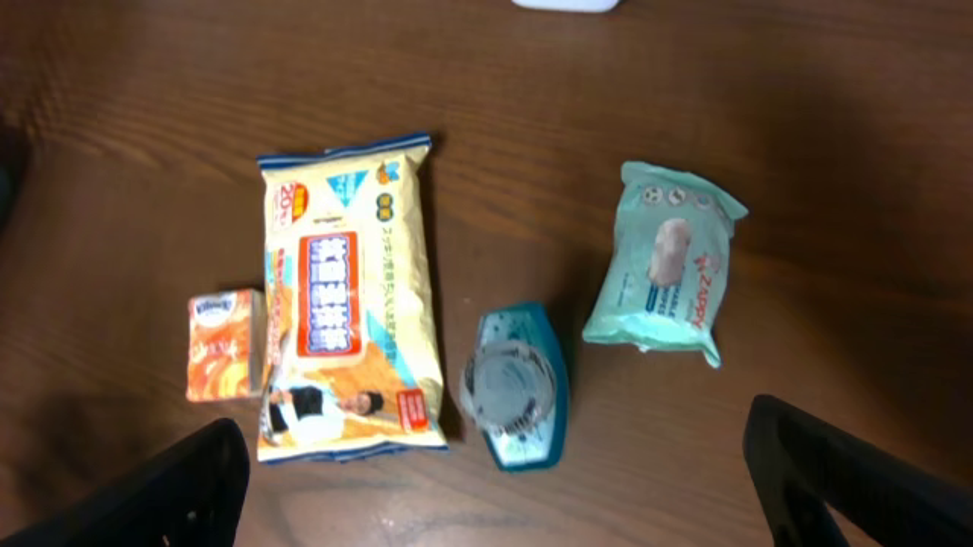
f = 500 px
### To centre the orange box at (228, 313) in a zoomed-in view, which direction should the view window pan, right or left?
Left

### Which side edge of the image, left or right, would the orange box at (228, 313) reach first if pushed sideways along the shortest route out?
Left

